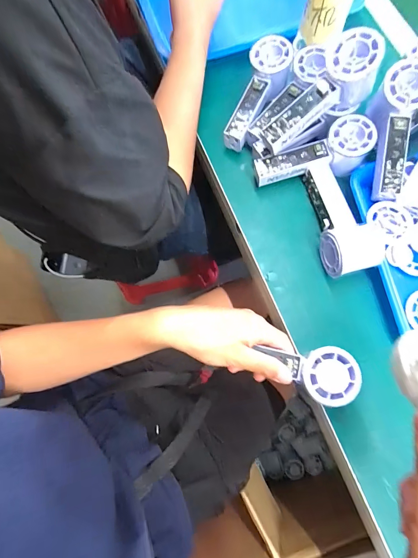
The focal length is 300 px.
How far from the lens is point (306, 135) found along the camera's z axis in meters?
0.404

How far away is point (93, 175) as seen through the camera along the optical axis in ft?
0.910

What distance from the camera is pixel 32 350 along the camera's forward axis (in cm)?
32.1

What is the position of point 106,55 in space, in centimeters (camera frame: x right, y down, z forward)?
(-8.2, -17.8, 24.5)

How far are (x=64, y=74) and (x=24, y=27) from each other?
31mm

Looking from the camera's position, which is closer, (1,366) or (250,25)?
(1,366)

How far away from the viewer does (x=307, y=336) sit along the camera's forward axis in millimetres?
367

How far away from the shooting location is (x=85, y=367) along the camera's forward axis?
1.088ft

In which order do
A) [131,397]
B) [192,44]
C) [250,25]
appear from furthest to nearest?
[250,25], [131,397], [192,44]

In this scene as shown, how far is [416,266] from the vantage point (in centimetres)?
36.8

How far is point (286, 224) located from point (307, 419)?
750 mm

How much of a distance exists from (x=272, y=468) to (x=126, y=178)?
938mm

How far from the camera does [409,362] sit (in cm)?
20.9

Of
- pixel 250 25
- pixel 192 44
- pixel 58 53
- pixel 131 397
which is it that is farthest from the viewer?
pixel 250 25

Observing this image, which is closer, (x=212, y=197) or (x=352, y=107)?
(x=352, y=107)

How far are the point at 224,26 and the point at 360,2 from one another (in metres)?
0.209

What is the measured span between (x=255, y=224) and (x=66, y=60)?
264 mm

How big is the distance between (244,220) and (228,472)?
0.425 meters

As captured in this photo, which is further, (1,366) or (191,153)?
(191,153)

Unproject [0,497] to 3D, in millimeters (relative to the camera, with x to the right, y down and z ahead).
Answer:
(-171, 179, 243)

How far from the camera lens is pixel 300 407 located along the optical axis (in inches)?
36.09

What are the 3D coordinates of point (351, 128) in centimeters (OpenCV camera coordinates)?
(18.2, -19.1, 37.7)

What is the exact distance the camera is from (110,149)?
0.905 ft
